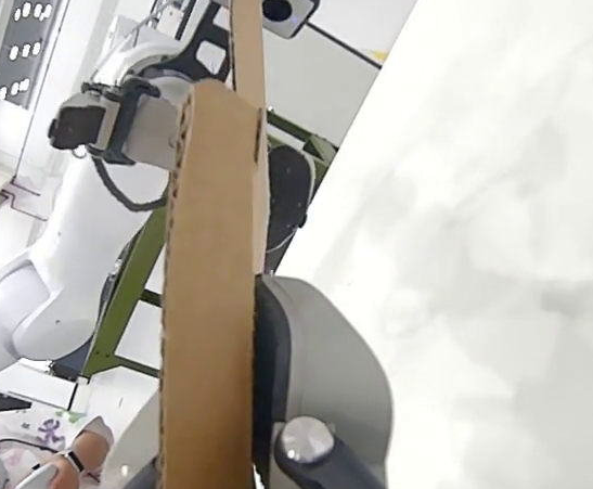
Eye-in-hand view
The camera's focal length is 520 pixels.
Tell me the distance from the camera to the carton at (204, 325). 0.087m.
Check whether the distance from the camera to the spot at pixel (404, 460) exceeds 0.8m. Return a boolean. False
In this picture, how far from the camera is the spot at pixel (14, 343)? 0.524m.
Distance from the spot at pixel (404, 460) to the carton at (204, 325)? 0.334m.
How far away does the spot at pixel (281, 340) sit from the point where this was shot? 0.093m.
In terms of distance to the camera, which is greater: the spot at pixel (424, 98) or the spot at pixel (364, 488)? The spot at pixel (424, 98).
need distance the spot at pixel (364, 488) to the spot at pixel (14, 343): 0.552m.
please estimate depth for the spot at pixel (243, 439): 0.085m.
